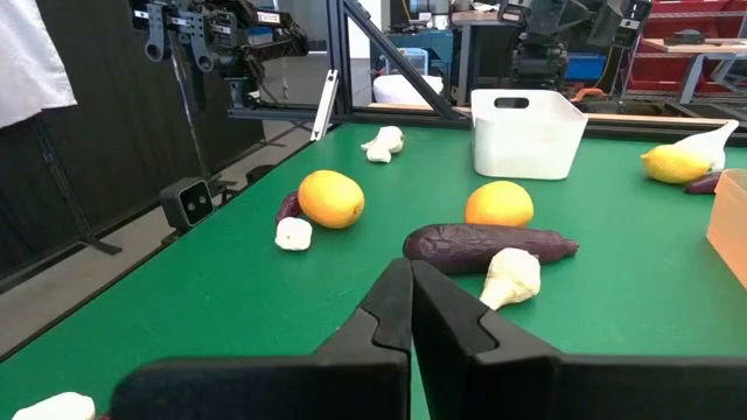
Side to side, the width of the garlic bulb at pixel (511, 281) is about 3.9 cm.
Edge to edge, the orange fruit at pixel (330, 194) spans 7.0 cm.
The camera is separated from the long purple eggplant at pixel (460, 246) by 31.7 cm.
